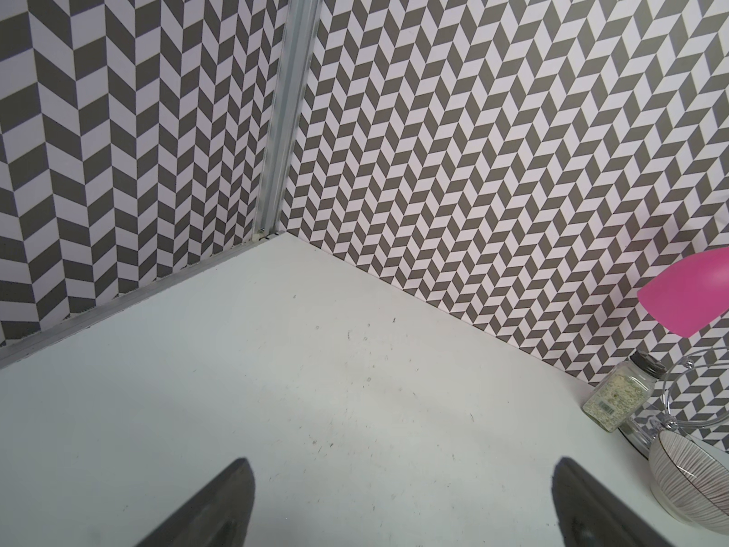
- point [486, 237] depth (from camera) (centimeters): 50.5
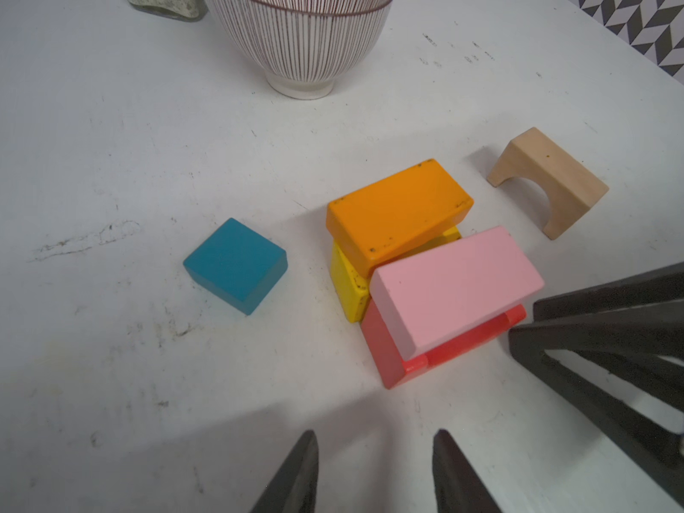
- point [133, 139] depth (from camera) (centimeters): 18.0
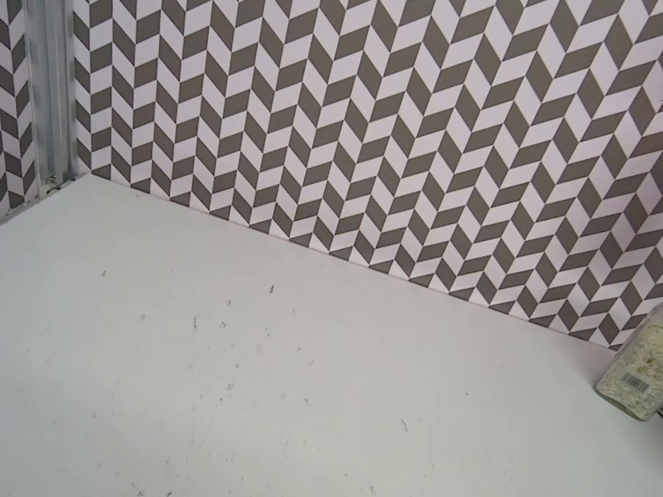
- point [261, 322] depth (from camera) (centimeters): 39.3
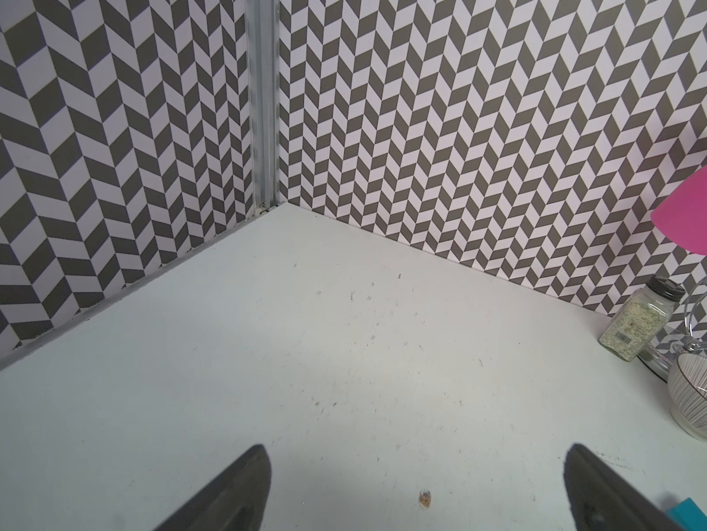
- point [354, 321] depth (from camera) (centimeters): 35.5
